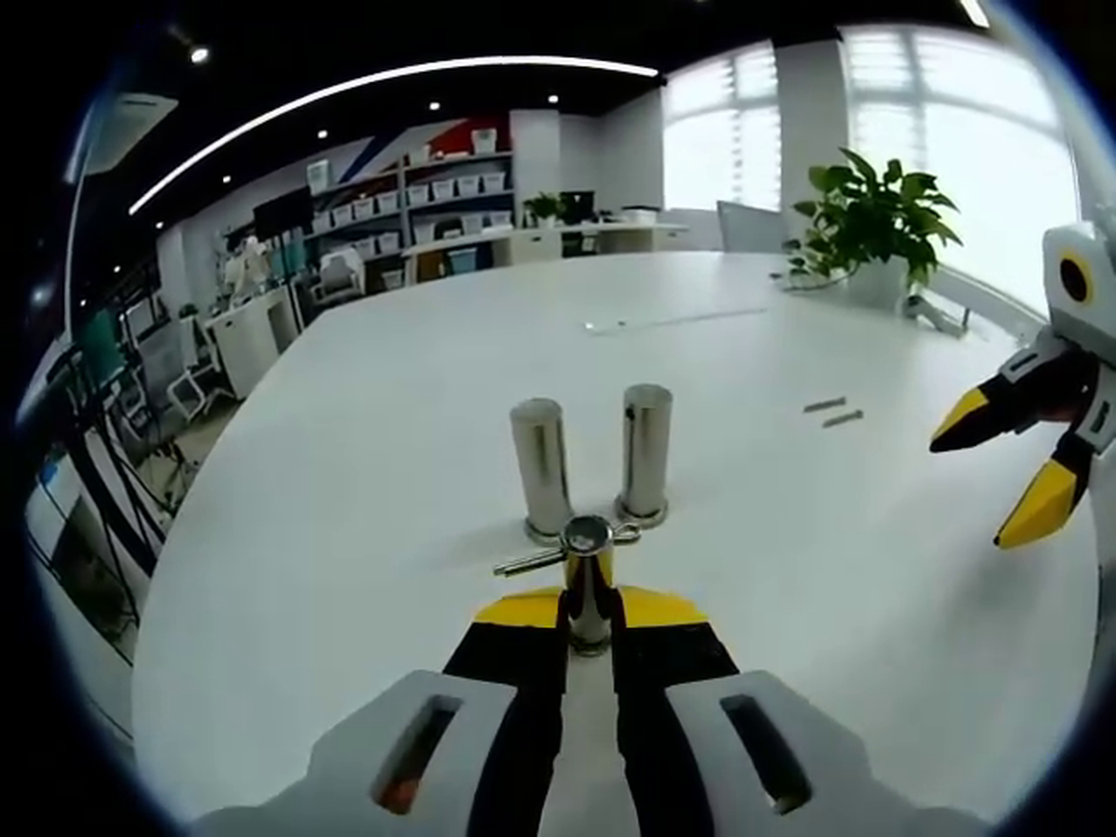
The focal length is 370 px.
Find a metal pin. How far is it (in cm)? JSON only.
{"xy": [536, 419], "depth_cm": 13.5}
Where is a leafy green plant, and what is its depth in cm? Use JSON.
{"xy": [865, 217], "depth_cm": 50.1}
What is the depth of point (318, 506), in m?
0.183
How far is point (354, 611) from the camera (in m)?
0.128
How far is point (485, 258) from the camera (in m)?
4.227
